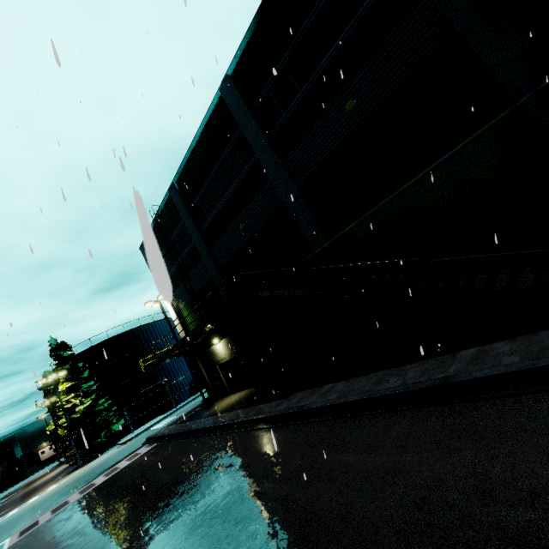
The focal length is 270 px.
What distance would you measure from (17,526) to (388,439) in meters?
25.3

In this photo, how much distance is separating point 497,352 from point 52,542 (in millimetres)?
16953

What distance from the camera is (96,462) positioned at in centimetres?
2648

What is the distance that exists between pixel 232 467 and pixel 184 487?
194 centimetres

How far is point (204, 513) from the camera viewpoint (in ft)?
22.4

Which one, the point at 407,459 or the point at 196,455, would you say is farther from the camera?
the point at 196,455

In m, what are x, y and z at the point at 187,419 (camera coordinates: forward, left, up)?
(20.38, 6.46, -10.79)

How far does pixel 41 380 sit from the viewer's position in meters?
29.2

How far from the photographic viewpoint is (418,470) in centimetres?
453

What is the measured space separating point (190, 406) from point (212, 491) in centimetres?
2551

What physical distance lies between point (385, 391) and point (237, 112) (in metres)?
13.9

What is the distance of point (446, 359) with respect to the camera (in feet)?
23.7

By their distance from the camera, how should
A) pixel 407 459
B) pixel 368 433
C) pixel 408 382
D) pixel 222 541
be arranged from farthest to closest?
pixel 408 382 → pixel 368 433 → pixel 222 541 → pixel 407 459

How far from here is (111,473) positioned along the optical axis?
58.2 feet

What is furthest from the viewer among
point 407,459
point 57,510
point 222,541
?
point 57,510

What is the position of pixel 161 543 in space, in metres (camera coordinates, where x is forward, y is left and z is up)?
(6.54, 2.69, -6.40)

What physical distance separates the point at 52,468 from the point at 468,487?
70619 mm

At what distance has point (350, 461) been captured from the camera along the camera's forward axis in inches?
226

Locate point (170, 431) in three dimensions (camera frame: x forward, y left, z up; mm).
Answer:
(19656, 7463, -11210)

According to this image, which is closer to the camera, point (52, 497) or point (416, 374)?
point (416, 374)

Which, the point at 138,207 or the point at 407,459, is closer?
the point at 138,207

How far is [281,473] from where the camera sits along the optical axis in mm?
6711

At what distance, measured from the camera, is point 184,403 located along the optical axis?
3319cm
